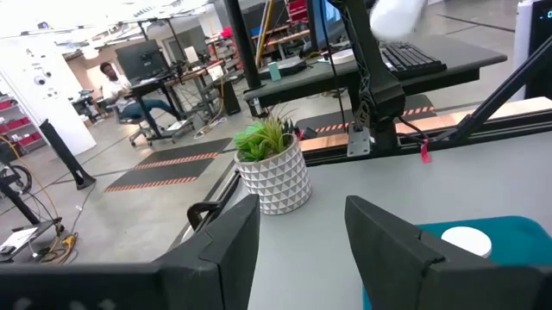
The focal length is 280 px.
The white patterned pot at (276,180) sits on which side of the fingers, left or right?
left
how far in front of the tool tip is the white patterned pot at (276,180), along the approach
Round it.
37 centimeters
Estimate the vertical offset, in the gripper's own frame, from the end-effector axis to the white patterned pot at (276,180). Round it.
16 centimeters down
